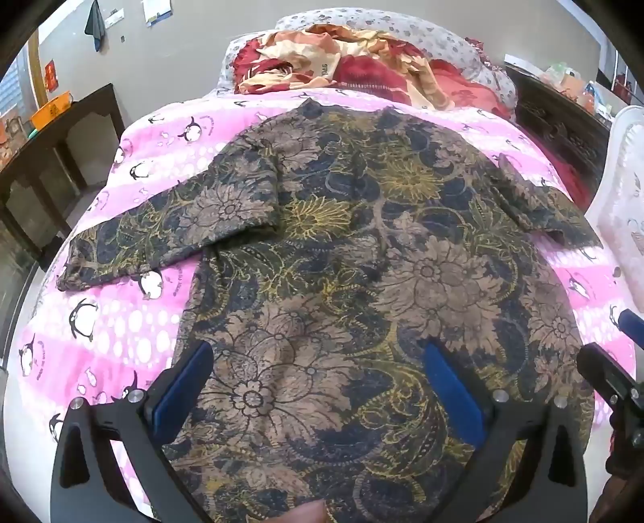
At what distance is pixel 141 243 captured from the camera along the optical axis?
0.792 ft

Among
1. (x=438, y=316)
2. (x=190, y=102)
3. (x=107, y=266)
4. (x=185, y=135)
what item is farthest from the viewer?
(x=190, y=102)

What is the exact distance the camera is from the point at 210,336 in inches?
7.48

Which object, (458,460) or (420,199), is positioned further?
(420,199)

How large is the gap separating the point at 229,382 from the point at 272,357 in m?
0.04

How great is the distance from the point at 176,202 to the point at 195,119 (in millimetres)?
184

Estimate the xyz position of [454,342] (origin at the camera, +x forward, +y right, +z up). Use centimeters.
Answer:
(18.1, 11.5, -6.2)

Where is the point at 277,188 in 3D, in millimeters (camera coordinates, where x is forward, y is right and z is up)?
(269, -47, 92)

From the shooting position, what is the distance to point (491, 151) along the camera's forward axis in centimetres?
36.1

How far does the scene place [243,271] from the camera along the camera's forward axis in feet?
0.74

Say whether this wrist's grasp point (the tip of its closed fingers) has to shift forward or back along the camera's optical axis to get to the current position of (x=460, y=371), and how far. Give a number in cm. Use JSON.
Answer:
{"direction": "back", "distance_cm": 5.3}

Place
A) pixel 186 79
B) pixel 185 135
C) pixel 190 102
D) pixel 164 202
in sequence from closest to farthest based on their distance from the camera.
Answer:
pixel 164 202 → pixel 185 135 → pixel 190 102 → pixel 186 79

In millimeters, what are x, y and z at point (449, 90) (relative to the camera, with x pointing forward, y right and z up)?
(653, 496, 678)

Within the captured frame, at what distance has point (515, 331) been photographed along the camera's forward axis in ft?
0.59

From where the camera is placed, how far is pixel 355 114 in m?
0.33

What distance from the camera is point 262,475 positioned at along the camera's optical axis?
12.2 centimetres

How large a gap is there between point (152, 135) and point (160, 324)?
0.37 meters

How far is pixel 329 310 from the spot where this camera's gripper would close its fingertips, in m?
0.08

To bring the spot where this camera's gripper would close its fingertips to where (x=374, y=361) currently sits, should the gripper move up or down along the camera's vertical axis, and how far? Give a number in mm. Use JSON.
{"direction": "down", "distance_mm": 35}

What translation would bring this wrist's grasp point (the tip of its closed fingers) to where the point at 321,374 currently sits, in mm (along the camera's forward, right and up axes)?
(43, 2, -44)

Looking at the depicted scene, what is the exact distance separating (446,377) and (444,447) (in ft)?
0.33

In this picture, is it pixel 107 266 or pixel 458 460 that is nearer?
pixel 458 460

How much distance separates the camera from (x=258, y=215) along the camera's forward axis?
23.1 centimetres

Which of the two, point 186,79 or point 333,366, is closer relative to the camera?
point 333,366

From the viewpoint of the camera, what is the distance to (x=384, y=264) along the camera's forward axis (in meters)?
0.23

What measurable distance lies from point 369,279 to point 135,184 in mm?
389

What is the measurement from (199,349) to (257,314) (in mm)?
105
